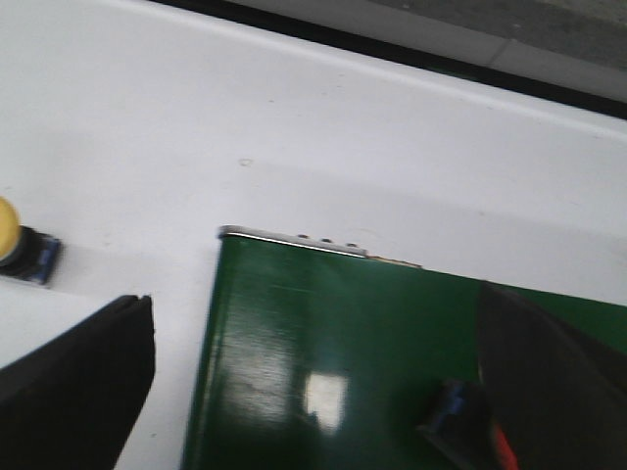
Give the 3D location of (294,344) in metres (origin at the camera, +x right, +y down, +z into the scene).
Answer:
(-0.010, 0.066, 0.243)

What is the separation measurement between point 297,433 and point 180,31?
0.30 m

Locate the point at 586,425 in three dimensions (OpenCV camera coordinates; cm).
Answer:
(3.9, 3.1, 7.0)

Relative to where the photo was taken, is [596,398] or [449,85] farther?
[449,85]

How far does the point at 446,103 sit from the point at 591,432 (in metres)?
0.35

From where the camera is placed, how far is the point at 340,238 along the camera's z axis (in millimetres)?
338

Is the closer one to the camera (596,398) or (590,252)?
(596,398)

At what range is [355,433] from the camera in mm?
235

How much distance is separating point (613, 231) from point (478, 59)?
6.87 inches

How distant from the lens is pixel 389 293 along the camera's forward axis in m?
0.26

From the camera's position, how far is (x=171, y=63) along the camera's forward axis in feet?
1.18

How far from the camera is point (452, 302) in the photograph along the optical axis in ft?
0.87

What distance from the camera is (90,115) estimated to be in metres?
0.33

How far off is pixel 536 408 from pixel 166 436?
247 millimetres

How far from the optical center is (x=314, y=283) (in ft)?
0.83

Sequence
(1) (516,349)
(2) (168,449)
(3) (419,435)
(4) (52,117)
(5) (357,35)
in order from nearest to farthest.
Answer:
(1) (516,349), (3) (419,435), (2) (168,449), (4) (52,117), (5) (357,35)

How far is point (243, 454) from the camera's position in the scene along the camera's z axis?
222 mm

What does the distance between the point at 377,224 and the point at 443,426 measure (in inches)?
5.87

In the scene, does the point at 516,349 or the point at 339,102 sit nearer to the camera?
the point at 516,349

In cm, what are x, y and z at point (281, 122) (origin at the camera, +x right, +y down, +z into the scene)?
(-2.5, -6.8, 36.0)

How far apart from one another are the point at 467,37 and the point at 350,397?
27.7 cm

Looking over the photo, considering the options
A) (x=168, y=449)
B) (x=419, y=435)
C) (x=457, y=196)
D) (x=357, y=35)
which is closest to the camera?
(x=419, y=435)

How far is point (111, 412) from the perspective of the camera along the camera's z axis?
0.09m
